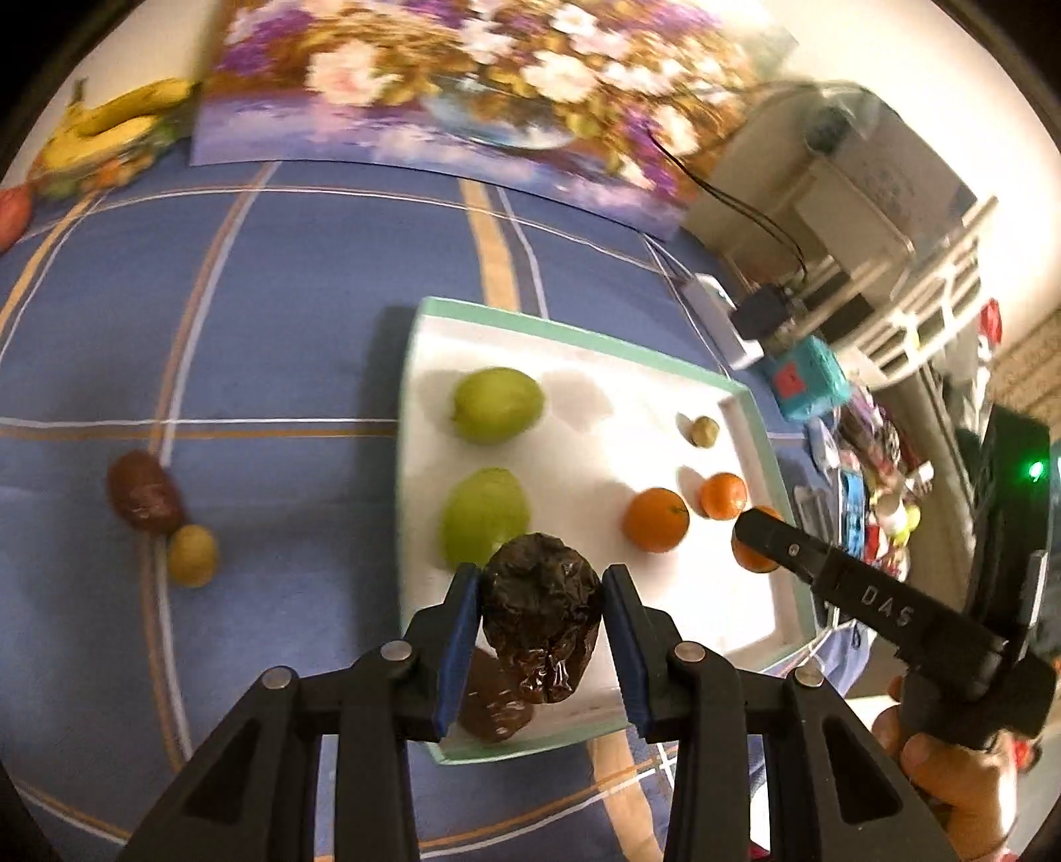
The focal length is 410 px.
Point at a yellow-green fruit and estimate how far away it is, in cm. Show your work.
Pixel: (495, 402)
Opposite edges: (453, 406), (543, 406)
Apparent span = 543 - 453 = 90 px
Actual span: about 4.6 cm
Distance from the camera = focal length * actual span / apparent span = 410 * 4.6 / 90 = 21.0 cm
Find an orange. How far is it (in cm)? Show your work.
Pixel: (657, 516)
Opposite edges: (638, 547), (675, 492)
Apparent span = sqrt((675 - 638)^2 + (547 - 492)^2) = 66 px
Actual span: about 3.7 cm
Distance from the camera = focal length * actual span / apparent span = 410 * 3.7 / 66 = 23.0 cm
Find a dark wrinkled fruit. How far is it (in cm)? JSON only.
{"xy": [543, 600], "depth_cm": 10.9}
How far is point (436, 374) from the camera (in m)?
0.221
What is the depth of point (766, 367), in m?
0.444
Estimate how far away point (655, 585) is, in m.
0.229
